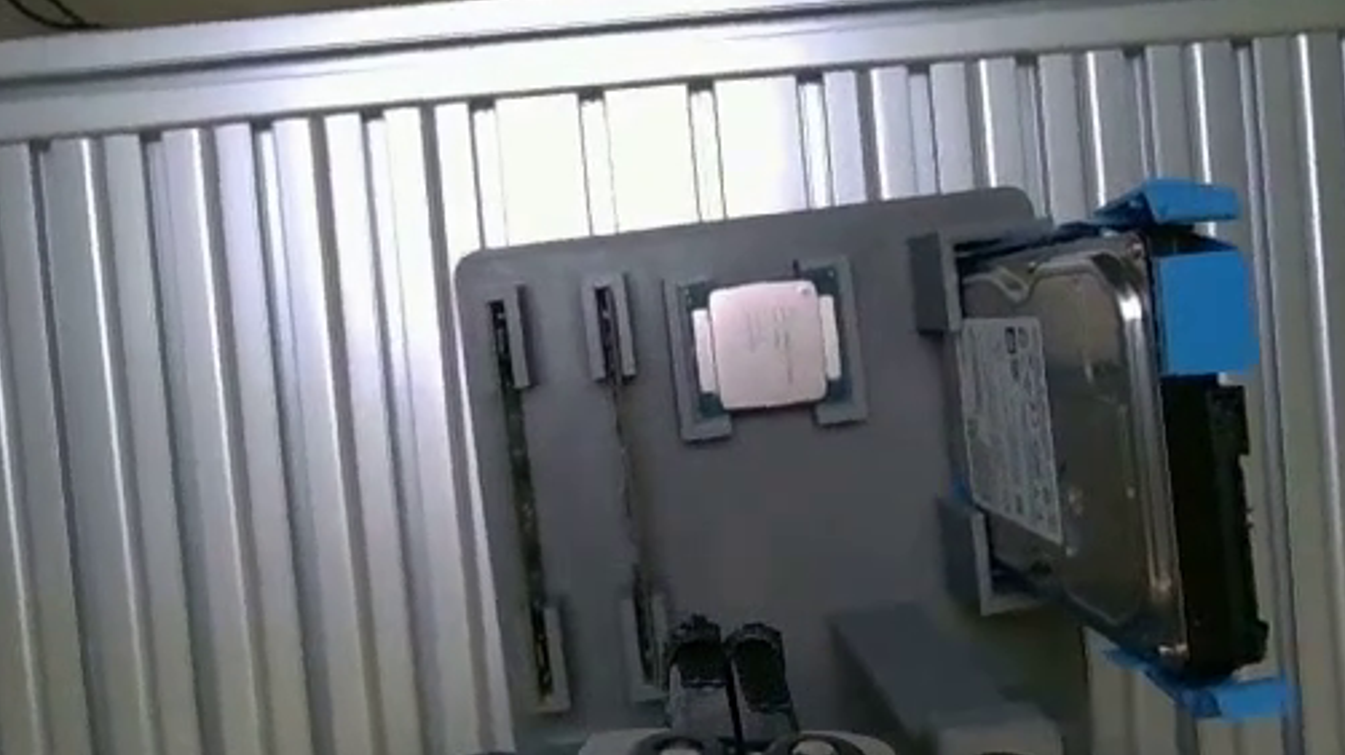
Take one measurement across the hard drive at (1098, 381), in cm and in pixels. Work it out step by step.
Actual size ≈ 10.0 cm
Endpoints: (1083, 234), (1125, 647)
Size in pixels = √((1125 − 1083)² + (647 − 234)²) = 415 px
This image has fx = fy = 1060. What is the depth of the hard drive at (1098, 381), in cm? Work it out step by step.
Distance from the camera = focal length × actual size / size in pixels = 1060 × 10.0 / 415 = 25.5 cm
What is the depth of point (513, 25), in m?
0.38
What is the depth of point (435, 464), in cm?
37.9
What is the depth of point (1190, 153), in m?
0.39
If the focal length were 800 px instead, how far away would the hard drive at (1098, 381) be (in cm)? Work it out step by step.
Distance from the camera = focal length × actual size / size in pixels = 800 × 10.0 / 415 = 19.3 cm
